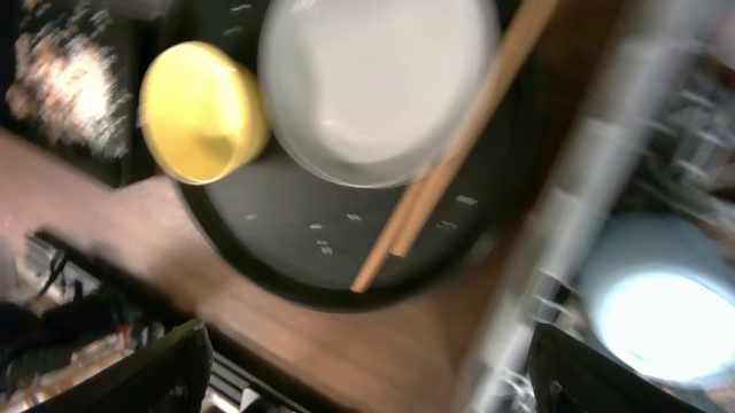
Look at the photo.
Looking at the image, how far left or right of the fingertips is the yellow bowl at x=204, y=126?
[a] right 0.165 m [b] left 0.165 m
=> [b]
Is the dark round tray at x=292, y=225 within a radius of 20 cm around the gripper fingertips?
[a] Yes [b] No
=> [b]
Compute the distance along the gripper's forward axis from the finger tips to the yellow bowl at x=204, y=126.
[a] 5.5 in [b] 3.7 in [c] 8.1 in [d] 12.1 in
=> [d]
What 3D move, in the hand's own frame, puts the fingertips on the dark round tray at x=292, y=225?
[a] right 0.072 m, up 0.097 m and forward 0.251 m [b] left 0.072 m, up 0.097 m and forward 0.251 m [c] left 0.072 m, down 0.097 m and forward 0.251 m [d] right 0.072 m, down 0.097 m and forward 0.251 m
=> [c]
